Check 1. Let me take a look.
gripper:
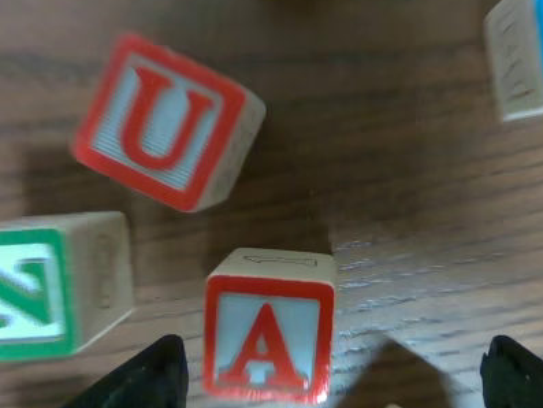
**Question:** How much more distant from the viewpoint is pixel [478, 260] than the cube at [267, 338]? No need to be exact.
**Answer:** Approx. 2 cm

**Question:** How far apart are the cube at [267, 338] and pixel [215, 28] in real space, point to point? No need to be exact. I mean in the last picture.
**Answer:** Approx. 9 cm

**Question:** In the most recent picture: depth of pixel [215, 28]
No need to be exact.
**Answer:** Approx. 13 cm

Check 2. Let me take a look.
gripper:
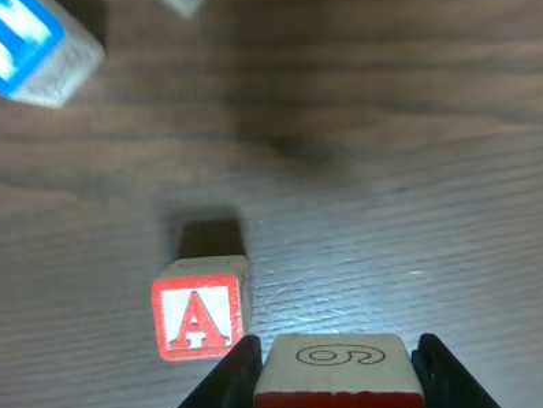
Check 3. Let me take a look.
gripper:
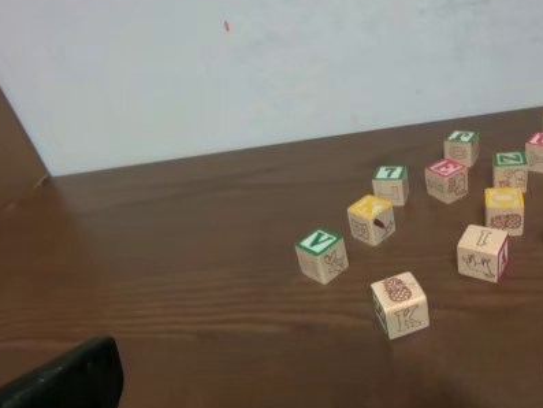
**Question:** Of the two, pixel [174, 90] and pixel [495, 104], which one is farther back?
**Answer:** Pixel [174, 90]

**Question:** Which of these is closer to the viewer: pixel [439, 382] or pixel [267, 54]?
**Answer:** Pixel [439, 382]

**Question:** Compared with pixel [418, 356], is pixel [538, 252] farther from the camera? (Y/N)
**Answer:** Y

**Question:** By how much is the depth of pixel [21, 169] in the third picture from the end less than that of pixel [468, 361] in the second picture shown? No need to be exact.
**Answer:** 5 cm

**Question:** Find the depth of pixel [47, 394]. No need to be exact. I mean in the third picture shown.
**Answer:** Approx. 8 cm

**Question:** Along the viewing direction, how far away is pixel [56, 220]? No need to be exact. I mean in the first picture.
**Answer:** Approx. 12 cm

